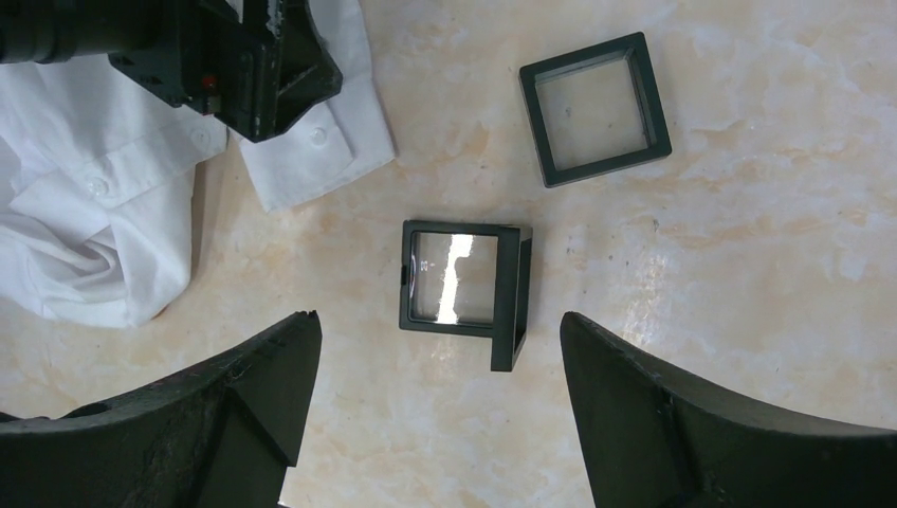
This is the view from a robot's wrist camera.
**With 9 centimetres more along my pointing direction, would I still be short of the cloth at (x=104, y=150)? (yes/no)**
Yes

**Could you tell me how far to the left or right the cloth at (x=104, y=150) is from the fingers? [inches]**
7.6 to the left

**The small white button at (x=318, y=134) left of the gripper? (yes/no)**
Yes

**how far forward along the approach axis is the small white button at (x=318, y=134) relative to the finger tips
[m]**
0.169

